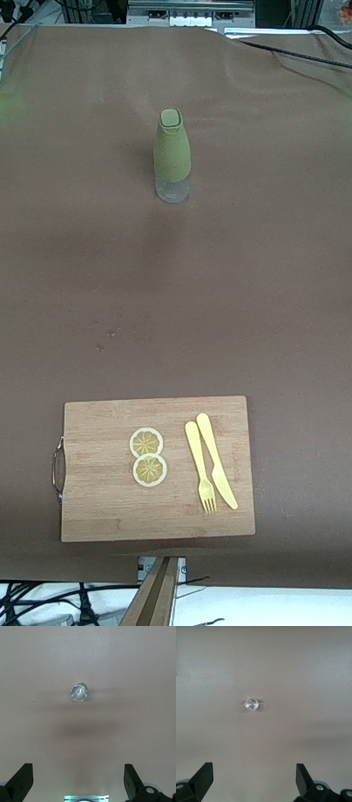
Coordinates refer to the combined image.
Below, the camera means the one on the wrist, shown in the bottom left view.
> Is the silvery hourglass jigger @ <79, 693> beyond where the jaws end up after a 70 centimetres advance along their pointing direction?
No.
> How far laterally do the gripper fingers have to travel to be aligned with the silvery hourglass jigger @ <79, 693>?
Left by 2.0 centimetres.
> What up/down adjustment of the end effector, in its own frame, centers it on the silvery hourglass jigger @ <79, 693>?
Up by 8.0 centimetres.
